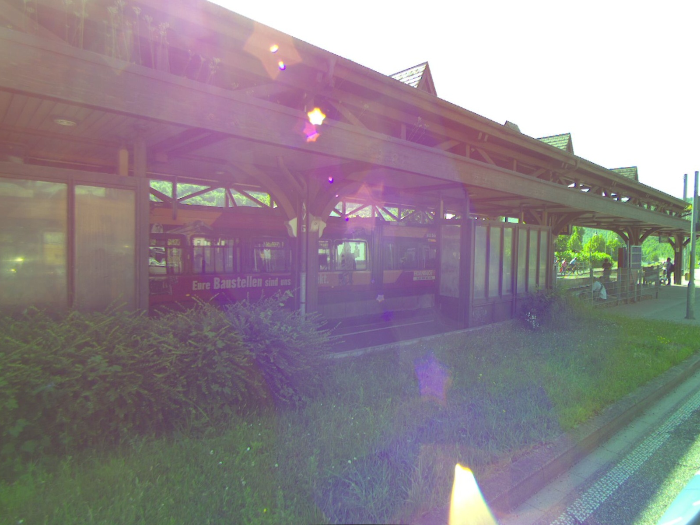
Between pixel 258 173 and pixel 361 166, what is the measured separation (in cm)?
167

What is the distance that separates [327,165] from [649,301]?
1395 centimetres

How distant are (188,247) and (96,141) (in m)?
8.60

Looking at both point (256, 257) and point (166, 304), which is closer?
point (166, 304)

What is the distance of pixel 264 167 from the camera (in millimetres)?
7374

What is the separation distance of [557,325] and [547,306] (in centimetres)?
53

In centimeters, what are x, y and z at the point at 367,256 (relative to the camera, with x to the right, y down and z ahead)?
(78, -26, 1918)

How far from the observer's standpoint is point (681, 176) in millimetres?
46613

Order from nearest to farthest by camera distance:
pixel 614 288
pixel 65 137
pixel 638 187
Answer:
pixel 65 137 < pixel 614 288 < pixel 638 187

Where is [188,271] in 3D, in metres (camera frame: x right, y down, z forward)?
(-5.14, 0.26, 14.01)

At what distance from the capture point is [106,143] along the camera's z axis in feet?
19.1

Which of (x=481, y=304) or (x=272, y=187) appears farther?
(x=481, y=304)

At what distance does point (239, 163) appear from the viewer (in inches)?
269

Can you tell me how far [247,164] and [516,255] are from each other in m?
6.46

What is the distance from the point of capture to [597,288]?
13.9 meters

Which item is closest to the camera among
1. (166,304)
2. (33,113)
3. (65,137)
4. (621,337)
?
(33,113)

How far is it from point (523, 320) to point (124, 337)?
9.04 m

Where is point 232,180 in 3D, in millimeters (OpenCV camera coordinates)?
(-2199, -1493, 8193)

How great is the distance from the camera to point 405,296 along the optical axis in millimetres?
17227

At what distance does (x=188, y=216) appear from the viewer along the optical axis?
14.0m

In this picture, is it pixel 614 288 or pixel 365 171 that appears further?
pixel 614 288

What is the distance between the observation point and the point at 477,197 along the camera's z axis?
1057 cm

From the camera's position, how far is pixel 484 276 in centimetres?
908
